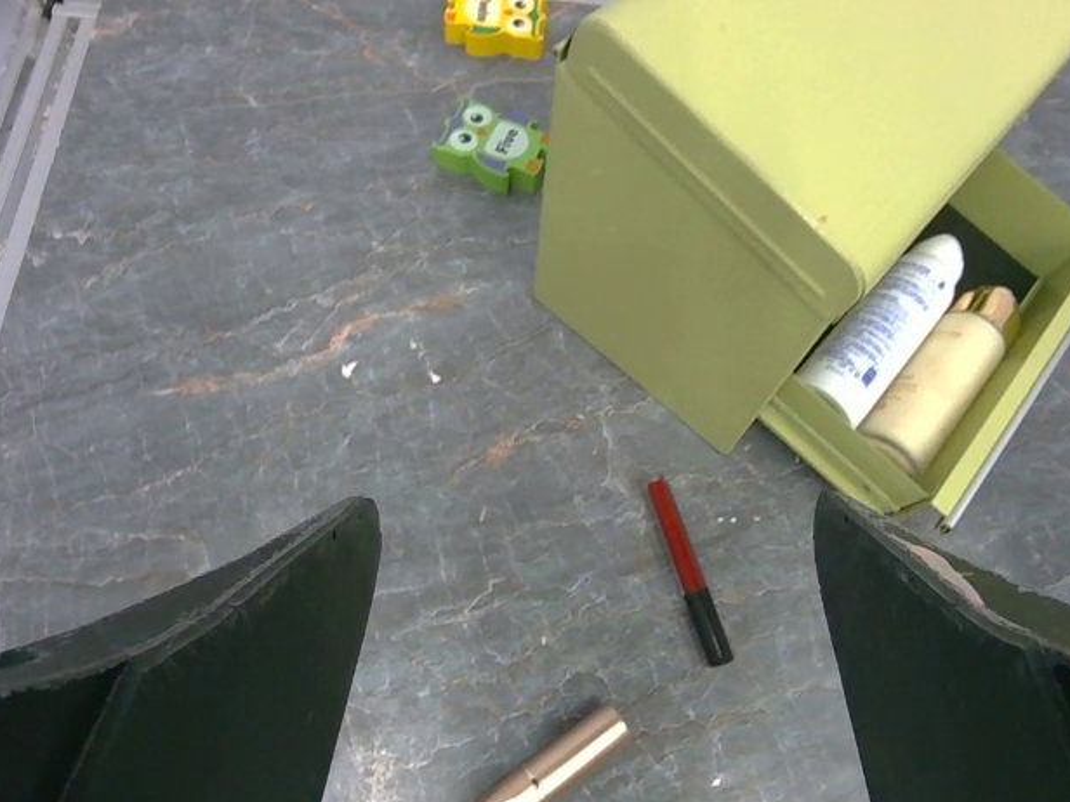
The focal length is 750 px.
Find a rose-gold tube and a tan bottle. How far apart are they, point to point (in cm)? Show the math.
Rose-gold tube: pixel (553, 768), depth ≈ 33.7 cm
Tan bottle: pixel (921, 407), depth ≈ 39.9 cm
Gap across the image ≈ 25.2 cm
Depth gap = 39.9 - 33.7 = 6.2 cm
Distance = √(gap across the image² + depth gap²) = √(25.2² + 6.2²) = 26.0 cm
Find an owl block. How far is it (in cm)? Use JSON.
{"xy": [492, 143], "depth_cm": 47.7}
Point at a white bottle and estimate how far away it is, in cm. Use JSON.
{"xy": [860, 356], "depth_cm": 39.8}
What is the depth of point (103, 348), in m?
0.405
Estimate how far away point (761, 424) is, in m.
0.443
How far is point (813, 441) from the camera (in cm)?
39.9
